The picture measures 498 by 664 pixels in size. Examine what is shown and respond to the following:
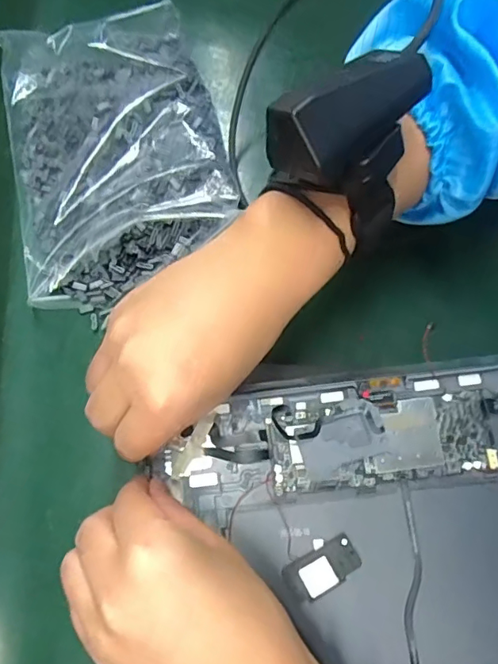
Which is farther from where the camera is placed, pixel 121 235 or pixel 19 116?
pixel 19 116

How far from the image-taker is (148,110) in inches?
14.20

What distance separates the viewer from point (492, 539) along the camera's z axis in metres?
0.272

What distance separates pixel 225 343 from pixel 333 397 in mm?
100

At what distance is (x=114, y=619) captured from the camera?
18.7 centimetres

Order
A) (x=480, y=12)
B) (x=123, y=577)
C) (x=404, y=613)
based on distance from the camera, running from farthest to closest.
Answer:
(x=404, y=613)
(x=480, y=12)
(x=123, y=577)

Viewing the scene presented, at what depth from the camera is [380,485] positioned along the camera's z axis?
10.98 inches

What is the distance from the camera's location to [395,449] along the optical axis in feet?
0.932

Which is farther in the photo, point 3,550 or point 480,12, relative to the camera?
point 3,550

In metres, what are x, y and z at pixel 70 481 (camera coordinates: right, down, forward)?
(-0.106, 0.089, 0.297)

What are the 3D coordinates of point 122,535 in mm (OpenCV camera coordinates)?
(-53, 85, 207)

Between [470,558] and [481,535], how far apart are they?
0.013 metres

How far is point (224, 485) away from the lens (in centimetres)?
27.8

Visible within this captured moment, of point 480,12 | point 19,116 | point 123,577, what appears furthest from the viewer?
point 19,116

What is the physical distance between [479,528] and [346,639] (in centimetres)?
9.2

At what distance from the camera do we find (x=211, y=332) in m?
0.222

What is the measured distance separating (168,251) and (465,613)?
0.274 meters

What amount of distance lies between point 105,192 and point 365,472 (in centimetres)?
24.6

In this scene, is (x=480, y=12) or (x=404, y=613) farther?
(x=404, y=613)

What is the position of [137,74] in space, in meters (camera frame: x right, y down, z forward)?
(-0.081, -0.185, 0.374)

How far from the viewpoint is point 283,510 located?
275 mm

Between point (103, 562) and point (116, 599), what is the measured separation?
0.069ft

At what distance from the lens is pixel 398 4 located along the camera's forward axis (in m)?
0.274
